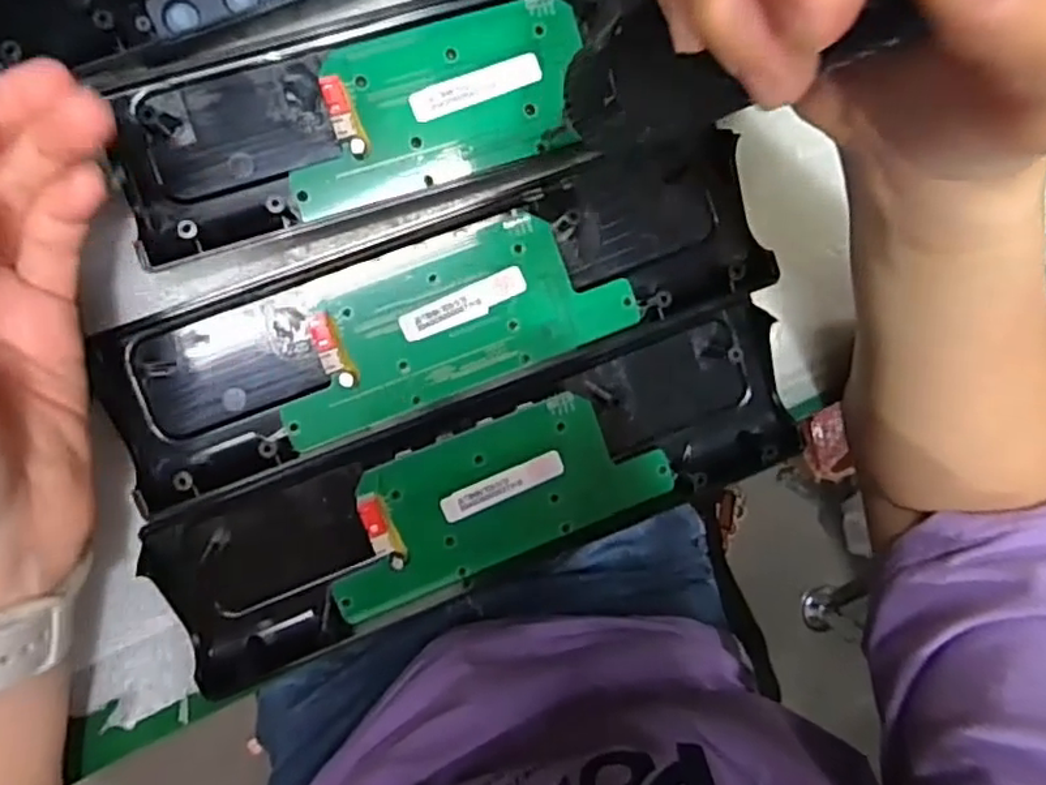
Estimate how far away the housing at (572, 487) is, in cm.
29.3
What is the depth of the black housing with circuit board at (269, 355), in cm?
27.9
